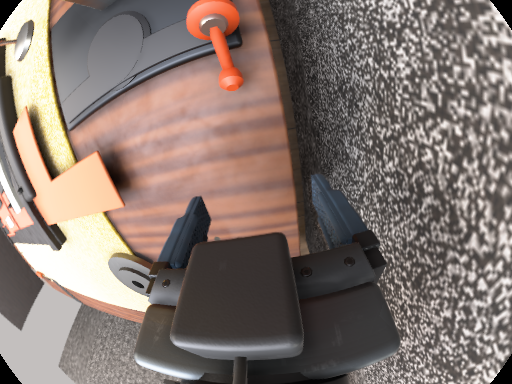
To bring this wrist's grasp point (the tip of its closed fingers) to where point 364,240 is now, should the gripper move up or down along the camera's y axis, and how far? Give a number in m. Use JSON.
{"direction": "down", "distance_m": 0.018}

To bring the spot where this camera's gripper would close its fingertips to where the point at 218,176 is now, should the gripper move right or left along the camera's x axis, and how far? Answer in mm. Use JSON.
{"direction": "left", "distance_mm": 52}

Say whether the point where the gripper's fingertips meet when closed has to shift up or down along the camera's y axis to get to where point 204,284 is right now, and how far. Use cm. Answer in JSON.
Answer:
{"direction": "down", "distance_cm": 1.8}

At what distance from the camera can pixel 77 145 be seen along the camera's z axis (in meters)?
0.199

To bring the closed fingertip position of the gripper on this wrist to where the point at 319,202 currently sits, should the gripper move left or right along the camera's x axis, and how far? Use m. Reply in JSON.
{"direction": "right", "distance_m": 0.046}

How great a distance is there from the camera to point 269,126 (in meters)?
0.205

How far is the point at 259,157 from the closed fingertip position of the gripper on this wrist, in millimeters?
84

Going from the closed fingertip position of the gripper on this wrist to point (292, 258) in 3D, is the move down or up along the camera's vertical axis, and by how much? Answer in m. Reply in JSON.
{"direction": "down", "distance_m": 0.021}

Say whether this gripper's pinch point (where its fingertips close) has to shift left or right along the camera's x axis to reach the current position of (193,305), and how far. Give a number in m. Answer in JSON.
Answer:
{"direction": "left", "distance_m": 0.017}

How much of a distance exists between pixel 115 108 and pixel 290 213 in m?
0.301

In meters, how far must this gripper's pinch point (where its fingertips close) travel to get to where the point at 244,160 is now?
0.085

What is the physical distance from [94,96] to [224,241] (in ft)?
0.857

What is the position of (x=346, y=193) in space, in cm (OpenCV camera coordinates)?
(22.7, 0.4, 41.9)

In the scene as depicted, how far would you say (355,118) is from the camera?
29.0cm

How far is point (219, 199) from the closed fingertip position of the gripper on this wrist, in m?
0.113

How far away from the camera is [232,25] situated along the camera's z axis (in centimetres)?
10.6

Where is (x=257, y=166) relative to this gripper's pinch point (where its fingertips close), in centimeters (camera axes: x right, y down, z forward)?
(0.0, -3.9, 7.4)

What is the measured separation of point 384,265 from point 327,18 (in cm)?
42.2

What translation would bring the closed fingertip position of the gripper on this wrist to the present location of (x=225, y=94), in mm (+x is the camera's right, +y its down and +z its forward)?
(-36, -116, 26)

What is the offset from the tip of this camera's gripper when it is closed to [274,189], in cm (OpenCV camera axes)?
(2.4, -0.9, 9.2)
